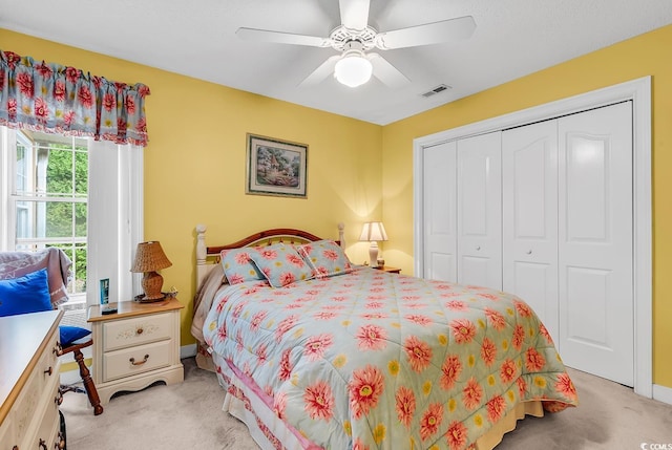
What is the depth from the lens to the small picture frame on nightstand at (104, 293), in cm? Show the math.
Edges: (104, 278), (104, 305)
Real span parallel to the image plane ~ 19.6 cm
Span in the image = 305 - 278 = 27 px
Focal length ~ 340 px
Distance = focal length * real span / span in the image = 340 * 19.6 / 27 = 246.8 cm
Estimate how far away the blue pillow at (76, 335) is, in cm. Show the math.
Edges: (59, 333), (91, 333)
Real span parallel to the image plane ~ 20.3 cm
Span in the image = 91 - 59 = 32 px
Distance = focal length * real span / span in the image = 340 * 20.3 / 32 = 215.7 cm
